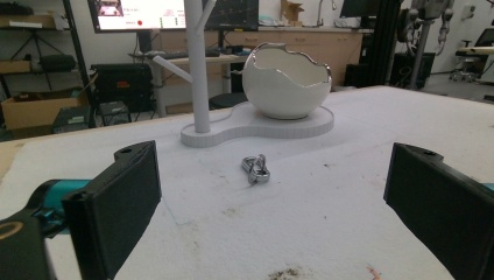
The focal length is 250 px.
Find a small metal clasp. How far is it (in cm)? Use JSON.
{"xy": [254, 169], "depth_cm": 25.9}
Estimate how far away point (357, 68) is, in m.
2.517
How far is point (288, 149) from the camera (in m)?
0.319
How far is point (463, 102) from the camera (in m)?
0.556
